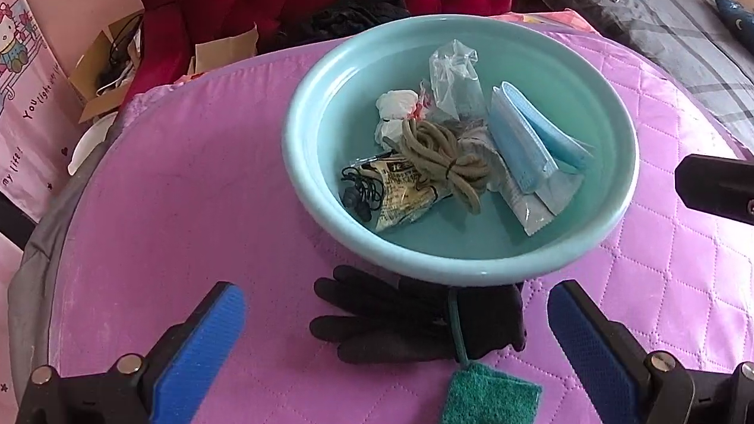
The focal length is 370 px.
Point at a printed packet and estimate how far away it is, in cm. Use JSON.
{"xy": [400, 194], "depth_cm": 28.2}
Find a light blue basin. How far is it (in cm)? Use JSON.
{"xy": [608, 197], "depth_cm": 21.2}
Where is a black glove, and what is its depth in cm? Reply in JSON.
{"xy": [394, 322], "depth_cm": 23.5}
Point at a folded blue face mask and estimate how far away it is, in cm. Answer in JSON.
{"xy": [525, 137], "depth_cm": 26.0}
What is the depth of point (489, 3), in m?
1.14
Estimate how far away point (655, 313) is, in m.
0.24
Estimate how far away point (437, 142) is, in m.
0.29
